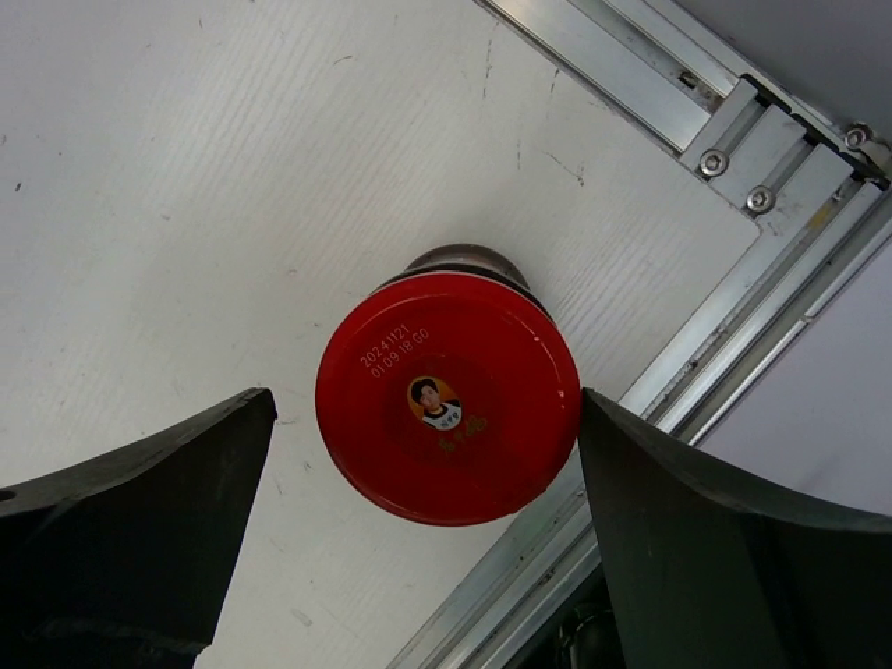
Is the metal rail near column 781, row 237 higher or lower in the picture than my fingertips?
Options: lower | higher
higher
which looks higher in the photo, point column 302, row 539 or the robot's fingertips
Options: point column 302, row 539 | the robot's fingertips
the robot's fingertips
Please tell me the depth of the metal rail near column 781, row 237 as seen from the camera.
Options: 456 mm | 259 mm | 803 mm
259 mm
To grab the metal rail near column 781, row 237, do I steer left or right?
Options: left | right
right
